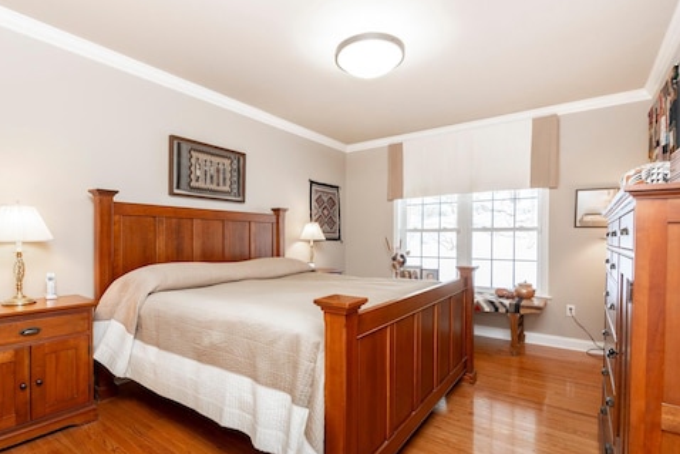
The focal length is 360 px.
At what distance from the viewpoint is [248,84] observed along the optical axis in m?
3.18

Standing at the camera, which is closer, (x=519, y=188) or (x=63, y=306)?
(x=63, y=306)

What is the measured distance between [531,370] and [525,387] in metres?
0.42

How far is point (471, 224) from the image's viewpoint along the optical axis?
432cm

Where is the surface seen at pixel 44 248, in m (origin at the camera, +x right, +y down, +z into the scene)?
(-1.93, 0.14, 2.23)

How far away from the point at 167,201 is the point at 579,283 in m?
3.95

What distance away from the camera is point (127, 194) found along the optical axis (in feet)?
8.91

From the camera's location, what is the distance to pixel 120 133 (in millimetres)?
2676

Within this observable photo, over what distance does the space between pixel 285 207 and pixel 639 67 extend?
130 inches

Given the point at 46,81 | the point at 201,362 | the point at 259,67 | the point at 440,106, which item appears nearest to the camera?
the point at 201,362

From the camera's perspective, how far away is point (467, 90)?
3360mm

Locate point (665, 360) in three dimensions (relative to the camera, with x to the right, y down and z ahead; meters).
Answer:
(0.76, 0.32, 0.88)

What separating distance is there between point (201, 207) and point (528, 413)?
300 centimetres

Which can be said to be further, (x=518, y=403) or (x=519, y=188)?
(x=519, y=188)

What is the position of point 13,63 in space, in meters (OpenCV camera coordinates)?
(-2.01, -1.00, 2.16)

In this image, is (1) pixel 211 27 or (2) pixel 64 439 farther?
(1) pixel 211 27

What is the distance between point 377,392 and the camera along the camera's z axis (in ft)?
5.00

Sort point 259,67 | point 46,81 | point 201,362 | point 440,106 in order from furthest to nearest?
1. point 440,106
2. point 259,67
3. point 46,81
4. point 201,362

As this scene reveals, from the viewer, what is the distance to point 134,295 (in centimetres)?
218

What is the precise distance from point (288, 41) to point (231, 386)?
86.7 inches

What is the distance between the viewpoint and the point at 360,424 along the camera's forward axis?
54.6 inches

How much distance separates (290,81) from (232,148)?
88cm

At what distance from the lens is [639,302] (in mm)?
912
